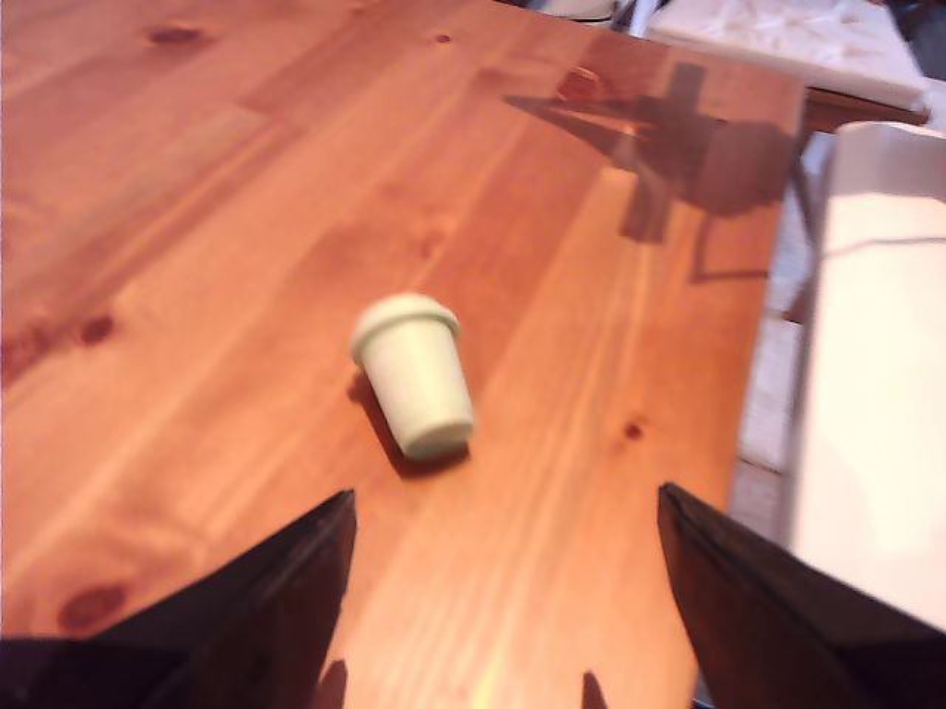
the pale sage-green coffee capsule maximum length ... 2 inches
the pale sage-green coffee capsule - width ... 1 inch
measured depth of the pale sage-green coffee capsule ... 8 inches
